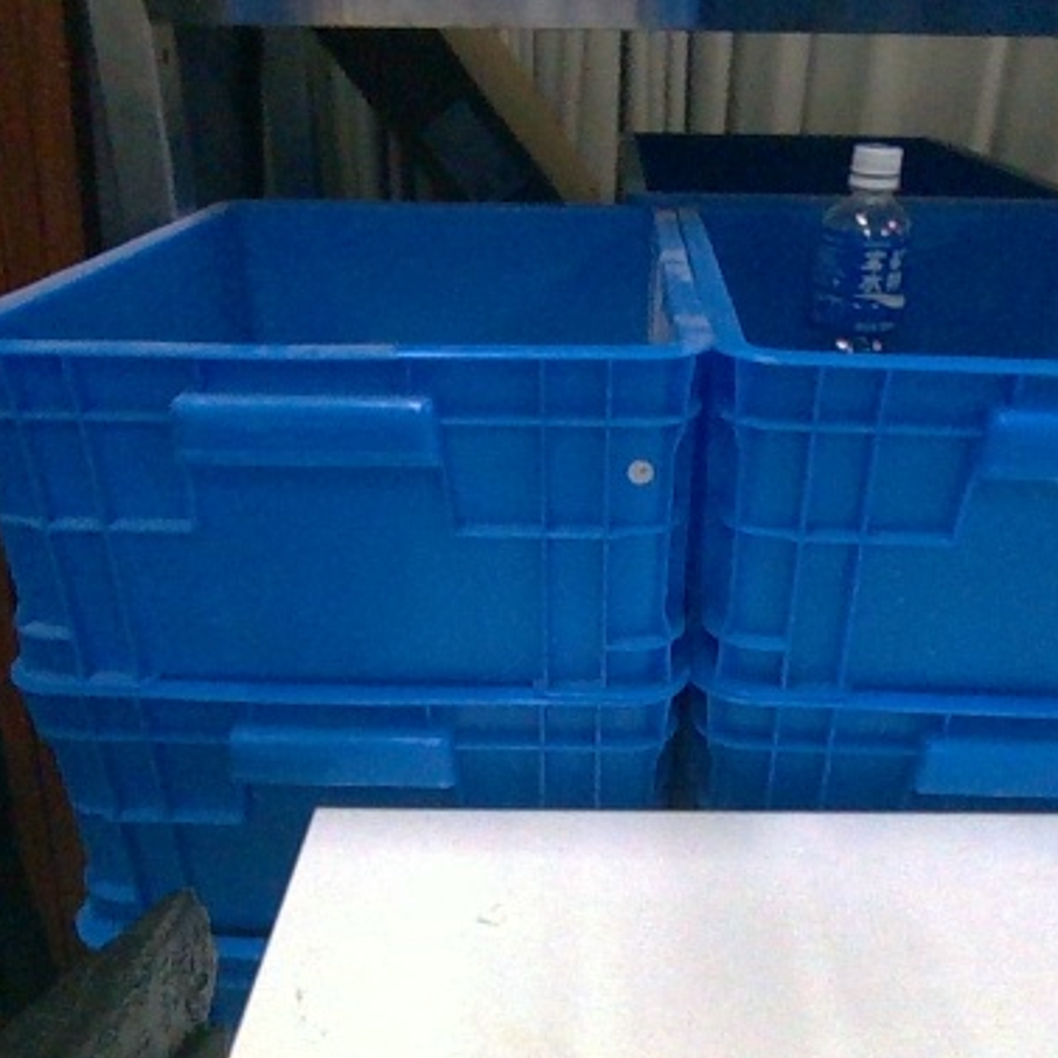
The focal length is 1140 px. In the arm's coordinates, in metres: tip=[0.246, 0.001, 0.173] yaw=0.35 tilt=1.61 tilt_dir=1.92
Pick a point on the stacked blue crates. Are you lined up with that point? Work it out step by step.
Stacked blue crates: pixel (346, 456)
Spot straight below the gripper: below the image
Offset right in the image ≈ -0.102 m
Offset up in the image ≈ 0.350 m
Image right, in the arm's axes = (cos(yaw), sin(yaw)) = (cos(0.35), sin(0.35)) = (0.939, 0.343)
Image up, in the arm's axes = (-sin(yaw), cos(yaw)) = (-0.343, 0.939)
Move = offset right × image right + offset up × image up = -0.102 × (0.939, 0.343) + 0.350 × (-0.343, 0.939) = (-0.216, 0.294) m
New position = tip + move = (0.246, 0.001) + (-0.216, 0.294) = (0.030, 0.295) m
Length of the move = √((-0.216)² + 0.294²) = 0.365 m
Lined up (within 0.02 m)? 0.365 ≥ 0.02, so no
